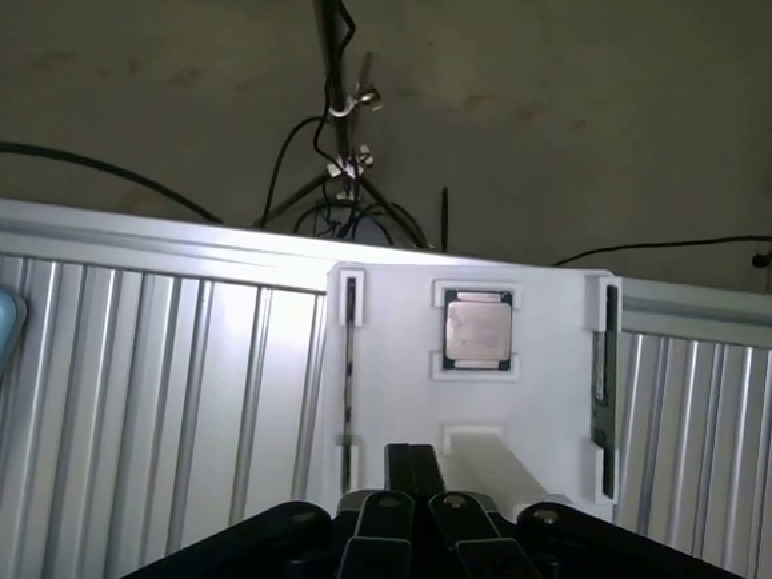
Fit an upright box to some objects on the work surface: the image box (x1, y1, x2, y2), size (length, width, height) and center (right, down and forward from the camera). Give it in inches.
white plastic tray: [309, 265, 619, 518]; [7.6, 6.3, 4.6]; [2.2, 2.6, 12.1] in

